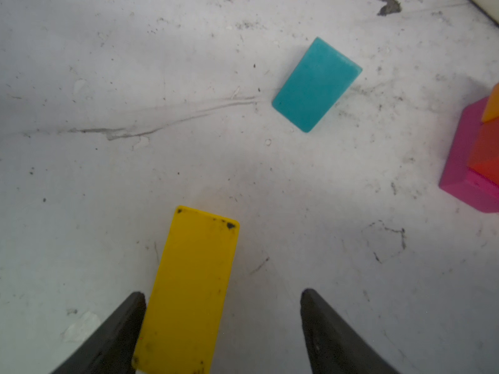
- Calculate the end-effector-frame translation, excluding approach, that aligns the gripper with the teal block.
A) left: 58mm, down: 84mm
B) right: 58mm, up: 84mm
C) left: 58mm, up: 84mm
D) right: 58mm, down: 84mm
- B) right: 58mm, up: 84mm
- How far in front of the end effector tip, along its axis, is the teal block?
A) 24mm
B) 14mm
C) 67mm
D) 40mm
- C) 67mm
